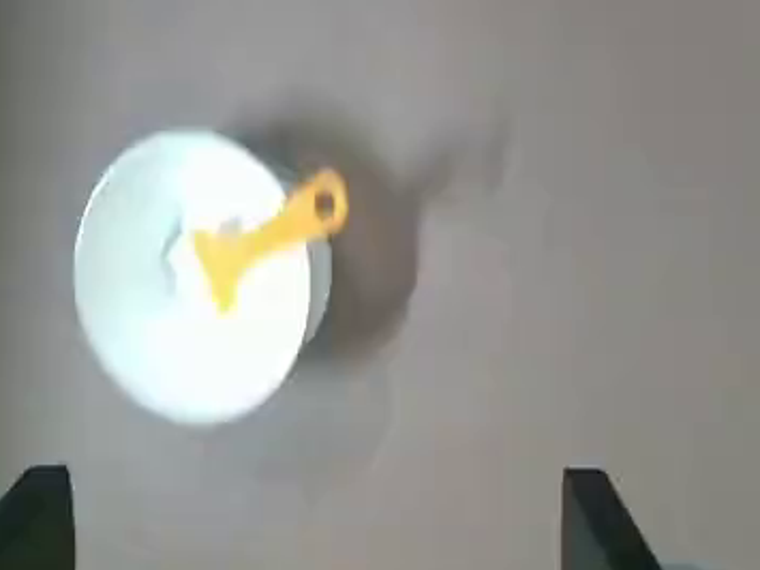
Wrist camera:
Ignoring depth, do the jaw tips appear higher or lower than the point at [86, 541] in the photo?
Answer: higher
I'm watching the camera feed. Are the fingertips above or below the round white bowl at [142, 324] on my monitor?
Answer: below
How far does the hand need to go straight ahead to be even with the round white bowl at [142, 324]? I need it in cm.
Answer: 22.3
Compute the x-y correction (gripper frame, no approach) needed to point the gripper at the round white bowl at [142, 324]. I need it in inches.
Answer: left 3.8 / down 1.4
